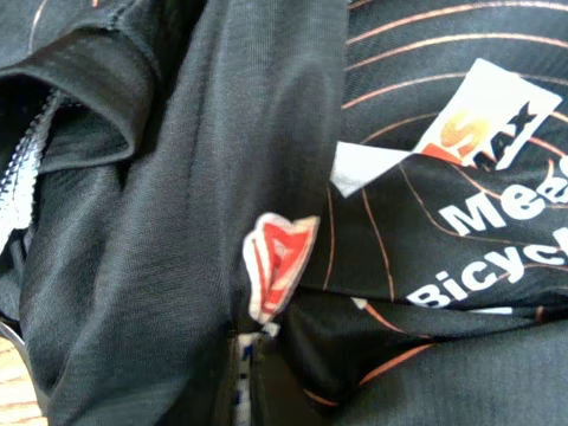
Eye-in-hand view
Could you estimate how far the surface at (123, 276) is from the camera (cm)? A rough figure will do. Tell me briefly.
8 cm from the camera.
At what distance from the camera does the surface at (368, 375) appear (cm)? A rough figure will do. Tell me briefly.
Roughly 10 cm from the viewpoint.
What is the depth value of the surface at (524, 302) (cm)? A rough figure will do. Answer in a sentence.
It's 9 cm away.
How far does the surface at (451, 129) lie from the point of view of this shot (cm)? A rough figure will do. Tell me briefly.
About 9 cm from the camera.
